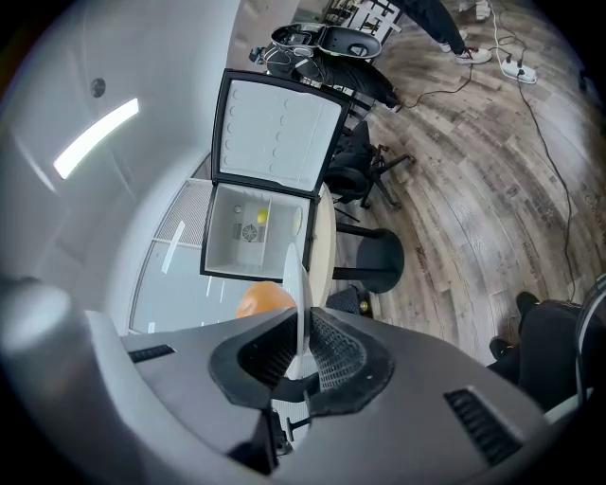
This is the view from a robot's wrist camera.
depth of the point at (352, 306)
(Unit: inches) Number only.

44.9

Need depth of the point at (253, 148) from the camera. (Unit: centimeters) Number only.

43.9

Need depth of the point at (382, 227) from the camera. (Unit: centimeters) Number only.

112.7

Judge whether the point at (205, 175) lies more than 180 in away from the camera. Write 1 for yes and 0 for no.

0

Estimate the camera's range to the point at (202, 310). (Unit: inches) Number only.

46.1

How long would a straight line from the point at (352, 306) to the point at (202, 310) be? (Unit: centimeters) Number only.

144.9

